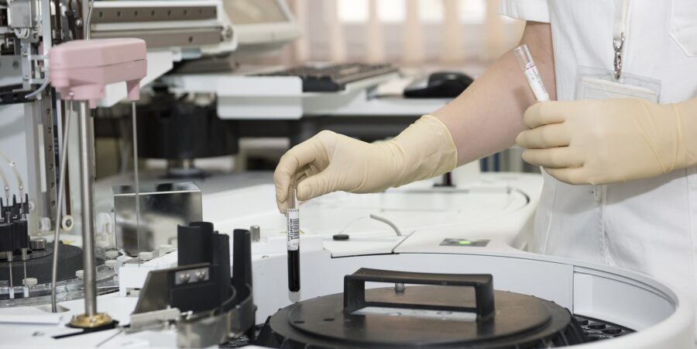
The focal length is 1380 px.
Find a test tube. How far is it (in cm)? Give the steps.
Location: (293, 242)
Opposite edges: (293, 188), (293, 291)
Span in pixels = 291 - 188 = 103 px
Physical span ≈ 11.5 cm
Depth = focal length · physical span / span in pixels = 1380 · 11.5 / 103 = 154.1 cm
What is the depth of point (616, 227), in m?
1.750
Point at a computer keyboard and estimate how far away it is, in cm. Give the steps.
Location: (332, 75)
Opposite edges: (255, 75), (397, 70)
Span in pixels = √((397 - 255)² + (75 - 70)²) = 142 px
Physical span ≈ 28.7 cm
Depth = focal length · physical span / span in pixels = 1380 · 28.7 / 142 = 278.9 cm
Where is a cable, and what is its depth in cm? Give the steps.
Location: (59, 205)
Opposite edges: (51, 309), (70, 101)
Span in pixels = √((70 - 51)² + (309 - 101)²) = 209 px
Physical span ≈ 20.7 cm
Depth = focal length · physical span / span in pixels = 1380 · 20.7 / 209 = 136.7 cm
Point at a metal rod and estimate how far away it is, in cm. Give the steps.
Location: (87, 211)
Opposite edges: (83, 101), (90, 316)
Span in pixels = √((90 - 83)² + (316 - 101)²) = 215 px
Physical span ≈ 20.6 cm
Depth = focal length · physical span / span in pixels = 1380 · 20.6 / 215 = 132.2 cm
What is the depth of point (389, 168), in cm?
179.5
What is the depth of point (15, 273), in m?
1.619
